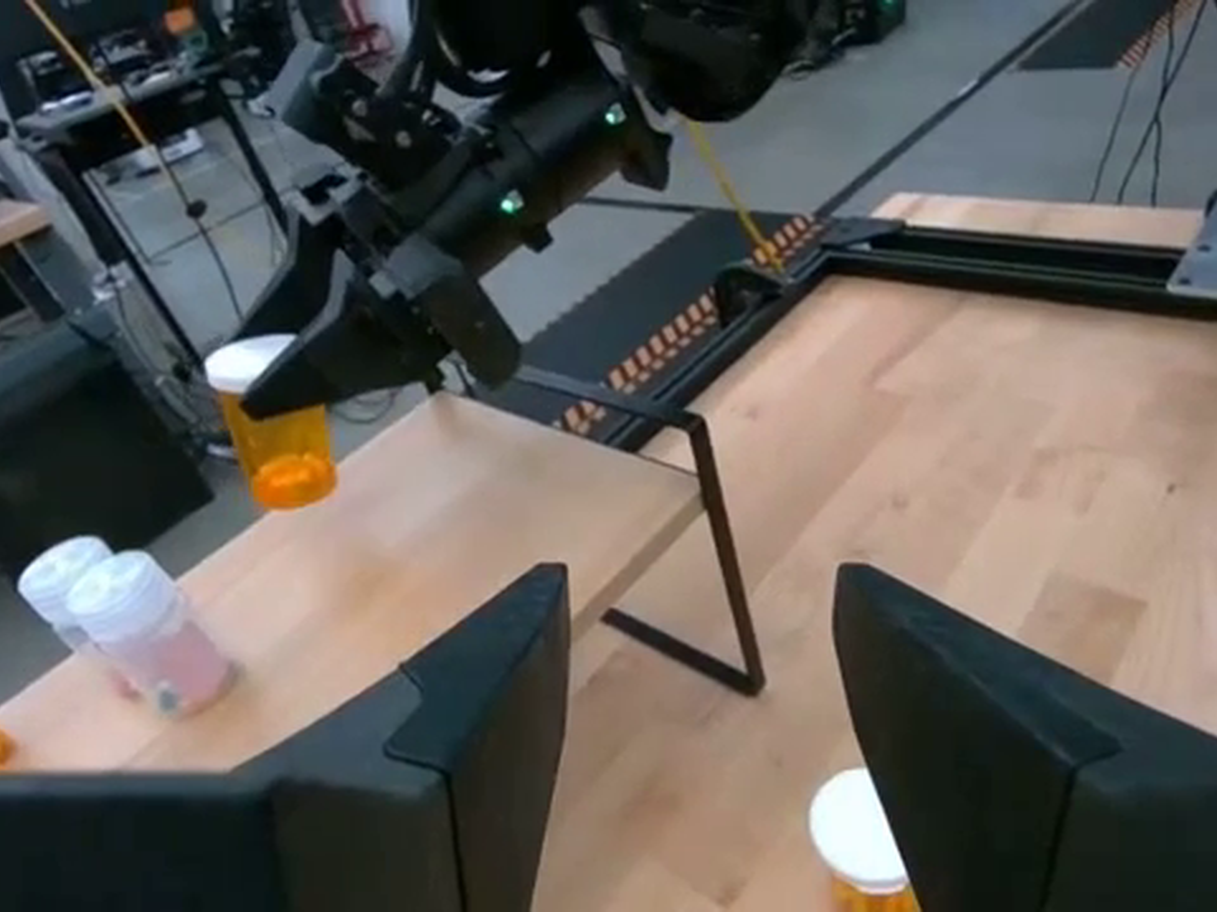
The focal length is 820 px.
From the camera's view, does putting your hand on the left side of the white cap at pixel column 850, row 834 and pushing move the white cap at pixel column 850, row 834 toward the bottle at pixel column 130, row 604? Answer: No.
If the robot kept only the right half of the image, would the white cap at pixel column 850, row 834 still be visible? Answer: Yes.
